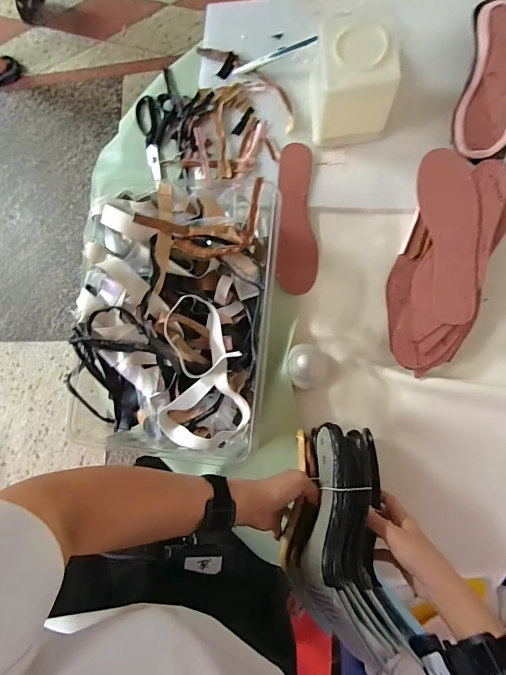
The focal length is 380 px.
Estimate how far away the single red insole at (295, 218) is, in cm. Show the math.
Opposite edges: (298, 142), (297, 295)
Actual span ≈ 24.1 cm
Span in the image = √((298 - 297)² + (295 - 142)²) = 153 px
Depth = focal length · actual span / span in the image = 380 · 24.1 / 153 = 59.9 cm
